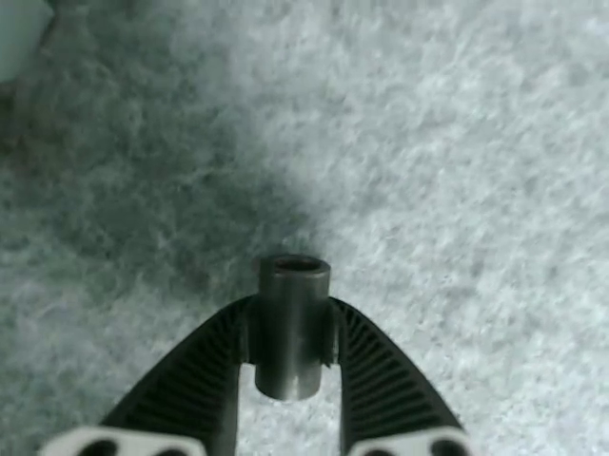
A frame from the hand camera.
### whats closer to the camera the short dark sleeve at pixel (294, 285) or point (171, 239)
the short dark sleeve at pixel (294, 285)

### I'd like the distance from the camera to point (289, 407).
approximately 13.5 centimeters

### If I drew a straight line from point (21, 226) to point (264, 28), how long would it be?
approximately 8.7 centimeters

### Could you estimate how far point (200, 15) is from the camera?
approximately 12.0 centimeters

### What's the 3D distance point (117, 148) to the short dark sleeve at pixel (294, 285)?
approximately 6.3 centimeters

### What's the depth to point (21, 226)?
approximately 11.7 centimeters

